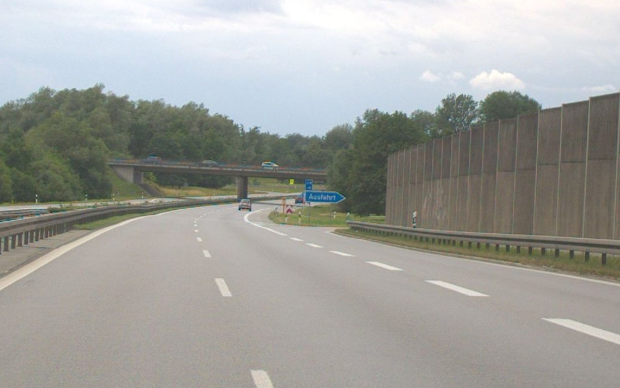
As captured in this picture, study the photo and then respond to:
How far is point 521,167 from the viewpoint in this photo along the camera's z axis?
71734 mm

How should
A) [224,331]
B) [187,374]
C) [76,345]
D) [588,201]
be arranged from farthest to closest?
1. [588,201]
2. [224,331]
3. [76,345]
4. [187,374]

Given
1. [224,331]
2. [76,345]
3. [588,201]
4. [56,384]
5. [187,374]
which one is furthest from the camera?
[588,201]

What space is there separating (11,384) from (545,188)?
169 feet

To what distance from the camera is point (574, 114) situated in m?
62.2

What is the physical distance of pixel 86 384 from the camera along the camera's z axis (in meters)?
16.0

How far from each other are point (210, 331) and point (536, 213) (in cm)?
4675

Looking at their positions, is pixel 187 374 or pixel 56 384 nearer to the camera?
pixel 56 384

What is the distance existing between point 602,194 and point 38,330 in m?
37.0

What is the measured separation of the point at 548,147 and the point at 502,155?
36.1ft

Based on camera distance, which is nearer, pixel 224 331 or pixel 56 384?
pixel 56 384

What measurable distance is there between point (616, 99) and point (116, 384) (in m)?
41.1

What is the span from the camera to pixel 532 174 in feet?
228

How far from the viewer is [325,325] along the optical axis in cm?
2356

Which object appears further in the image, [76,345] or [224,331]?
[224,331]

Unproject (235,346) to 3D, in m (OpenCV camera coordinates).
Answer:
(-0.73, 1.49, 20.18)

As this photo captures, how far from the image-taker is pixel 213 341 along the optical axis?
2056 centimetres

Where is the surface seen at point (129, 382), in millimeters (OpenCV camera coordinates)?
(-1431, 1489, 16249)

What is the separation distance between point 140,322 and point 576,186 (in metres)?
38.5

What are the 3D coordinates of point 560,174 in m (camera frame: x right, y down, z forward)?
(7.78, -0.61, 64.12)

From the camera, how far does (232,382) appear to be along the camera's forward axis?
1645 centimetres

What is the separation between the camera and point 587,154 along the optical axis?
5962cm

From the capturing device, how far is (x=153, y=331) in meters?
22.2
